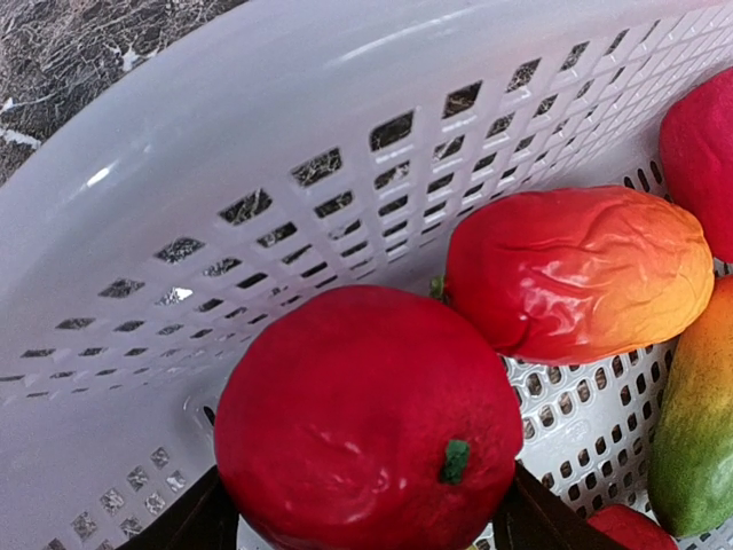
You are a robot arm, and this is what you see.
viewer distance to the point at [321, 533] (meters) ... 0.064
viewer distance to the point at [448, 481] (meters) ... 0.069
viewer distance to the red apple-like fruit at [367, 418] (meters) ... 0.070
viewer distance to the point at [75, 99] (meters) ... 0.131
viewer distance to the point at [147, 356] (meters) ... 0.079
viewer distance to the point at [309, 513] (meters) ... 0.065
